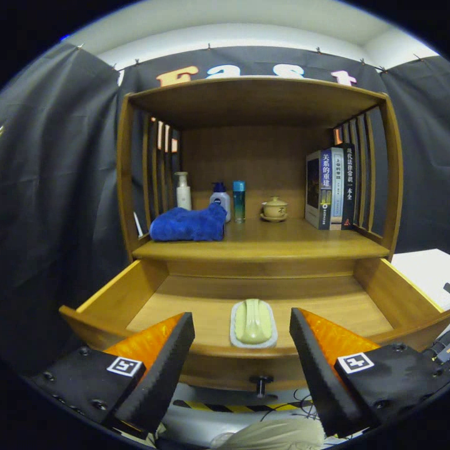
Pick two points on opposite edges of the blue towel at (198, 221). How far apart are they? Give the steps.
Physical size ~ 16.5 cm
Edges: (151, 222), (225, 221)
Size in the image = sqrt((225 - 151)**2 + (222 - 221)**2) = 74 px
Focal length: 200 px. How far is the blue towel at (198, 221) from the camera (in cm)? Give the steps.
Depth = focal length * physical size / size in the image = 200 * 16.5 / 74 = 44.6 cm
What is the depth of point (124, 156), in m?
0.327
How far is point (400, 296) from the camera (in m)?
0.265
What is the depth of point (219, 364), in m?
0.159
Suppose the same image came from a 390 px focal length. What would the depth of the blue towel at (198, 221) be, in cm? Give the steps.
Depth = focal length * physical size / size in the image = 390 * 16.5 / 74 = 87.0 cm
